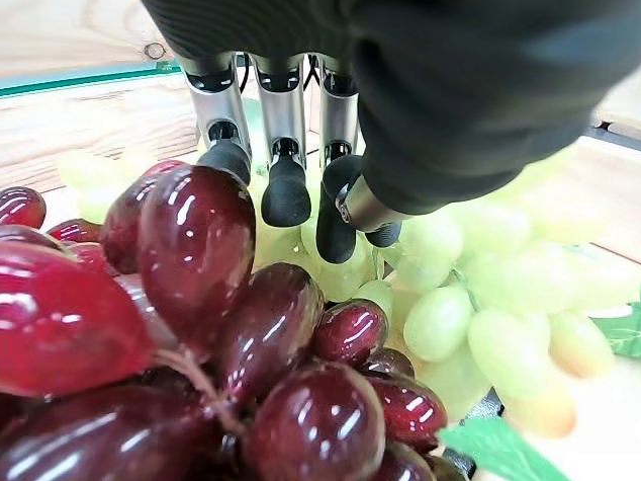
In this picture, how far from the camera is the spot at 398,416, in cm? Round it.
The spot at 398,416 lies at roughly 9cm from the camera.
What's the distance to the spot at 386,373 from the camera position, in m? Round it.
Relative to the camera, the spot at 386,373 sits at a depth of 0.10m.
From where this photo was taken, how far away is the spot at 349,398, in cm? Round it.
The distance from the camera to the spot at 349,398 is 7cm.
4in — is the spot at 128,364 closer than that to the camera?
Yes
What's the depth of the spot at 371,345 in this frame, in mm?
The depth of the spot at 371,345 is 103mm.
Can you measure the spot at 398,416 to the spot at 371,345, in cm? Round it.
The actual distance between the spot at 398,416 and the spot at 371,345 is close to 2cm.
